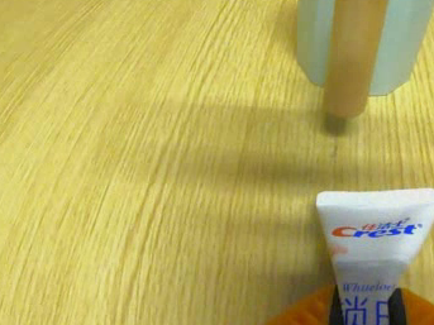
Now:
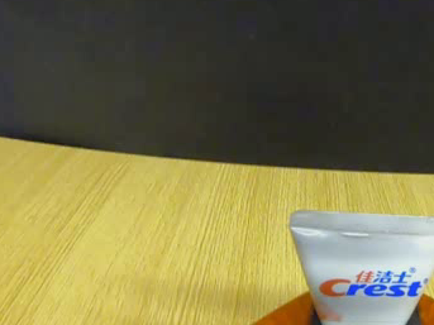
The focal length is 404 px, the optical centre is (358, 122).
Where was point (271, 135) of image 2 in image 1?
out of view
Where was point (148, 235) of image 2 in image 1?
out of view
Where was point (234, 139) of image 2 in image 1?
out of view
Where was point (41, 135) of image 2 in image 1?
out of view
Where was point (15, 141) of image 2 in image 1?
out of view
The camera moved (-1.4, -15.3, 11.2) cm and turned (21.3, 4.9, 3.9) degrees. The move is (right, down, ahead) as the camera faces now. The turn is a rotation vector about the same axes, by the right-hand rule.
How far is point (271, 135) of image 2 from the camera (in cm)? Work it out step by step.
Same point in image 1: out of view, so can't triangulate
Depth ≈ 42.8 cm
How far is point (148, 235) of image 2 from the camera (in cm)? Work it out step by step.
Same point in image 1: out of view, so can't triangulate
Depth ≈ 31.6 cm
